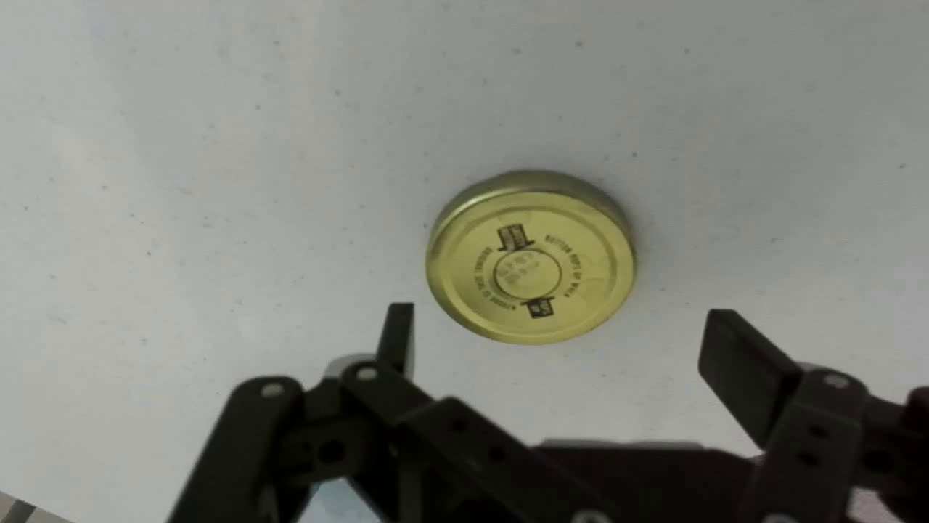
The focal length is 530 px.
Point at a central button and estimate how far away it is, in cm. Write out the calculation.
Pixel: (527, 271)
Endpoints: (494, 274), (560, 274)
Span in pixels = 560 - 494 = 66 px
Actual span ≈ 2.1 cm
Distance = focal length * actual span / span in pixels = 530 * 2.1 / 66 = 16.9 cm
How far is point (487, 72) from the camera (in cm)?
13.8
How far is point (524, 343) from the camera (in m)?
0.191
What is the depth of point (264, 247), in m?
0.184
